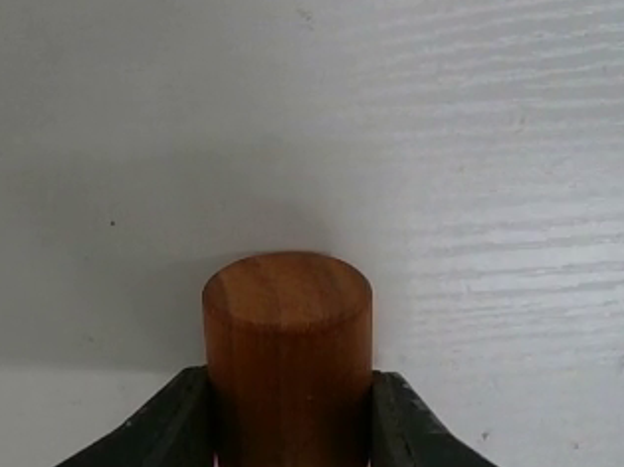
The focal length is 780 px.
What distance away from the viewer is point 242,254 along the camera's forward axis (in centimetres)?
14.4

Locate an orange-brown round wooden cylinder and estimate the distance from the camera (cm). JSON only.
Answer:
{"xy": [288, 321], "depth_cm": 12.1}

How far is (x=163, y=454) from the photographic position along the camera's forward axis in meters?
0.099

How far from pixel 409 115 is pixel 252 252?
0.123ft

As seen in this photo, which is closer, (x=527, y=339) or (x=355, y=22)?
(x=355, y=22)

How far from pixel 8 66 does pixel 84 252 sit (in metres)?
0.035

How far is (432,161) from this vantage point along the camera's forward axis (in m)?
0.138

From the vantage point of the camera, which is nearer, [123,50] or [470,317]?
[123,50]

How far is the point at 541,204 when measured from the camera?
14.2cm

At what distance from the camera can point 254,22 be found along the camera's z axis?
0.420ft

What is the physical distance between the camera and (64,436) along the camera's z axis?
16.0cm

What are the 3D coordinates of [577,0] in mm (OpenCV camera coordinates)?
(43, -37, 128)

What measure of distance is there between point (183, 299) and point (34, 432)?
4.6 cm

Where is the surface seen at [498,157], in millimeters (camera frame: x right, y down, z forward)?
(33, -13, 138)

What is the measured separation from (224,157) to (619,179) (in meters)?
0.071

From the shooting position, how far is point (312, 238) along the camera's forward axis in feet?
0.471

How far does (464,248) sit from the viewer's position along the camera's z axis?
0.145m
